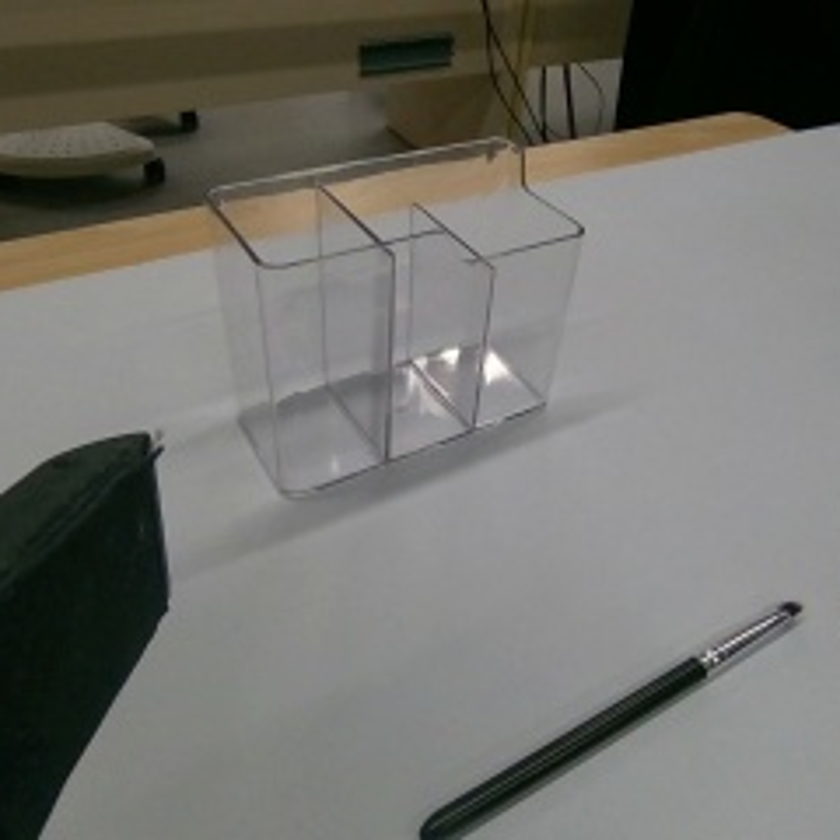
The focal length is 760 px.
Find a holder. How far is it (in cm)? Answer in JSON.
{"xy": [397, 257], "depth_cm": 24.4}
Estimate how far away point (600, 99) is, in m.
2.004
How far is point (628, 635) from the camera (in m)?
0.250
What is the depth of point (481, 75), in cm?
171.6
